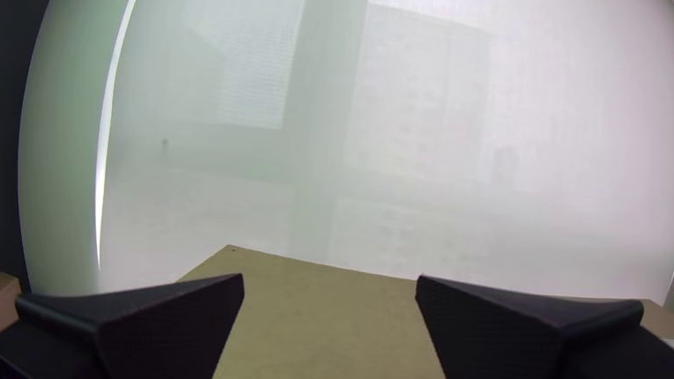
Q1. Please compute the straight-line distance between the surface at (577, 122) and the surface at (192, 327). Roughly is fine.
A1. I'd say 31 inches.

Q2. Please compute the straight-line distance between the surface at (220, 183) and the surface at (334, 3). Roughly is fine.
A2. I'd say 17 inches.

Q3. Please compute the straight-line distance between the surface at (244, 348) and the surface at (588, 257). Roughly is fine.
A3. I'd say 31 inches.

Q4. Answer this for the image: the surface at (577, 122) closer to the camera than the surface at (192, 327)?
A4. no

